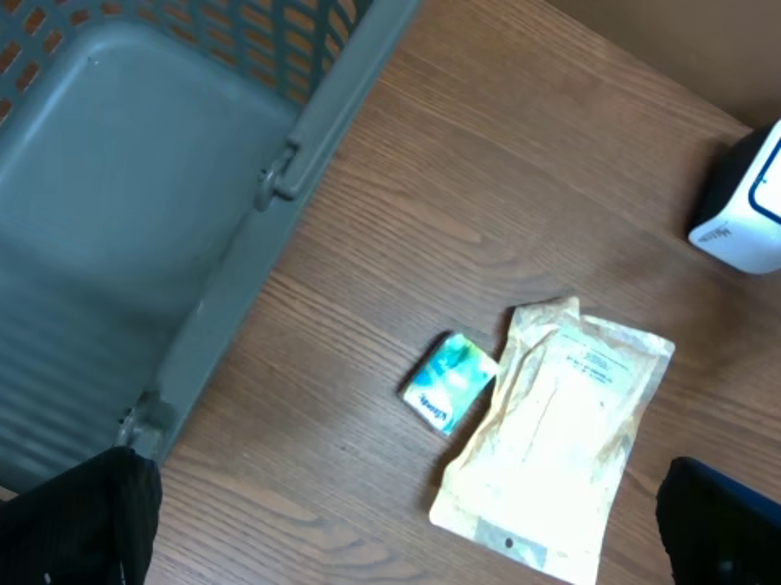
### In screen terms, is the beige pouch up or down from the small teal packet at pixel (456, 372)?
down

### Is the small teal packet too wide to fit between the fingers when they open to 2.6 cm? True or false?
True

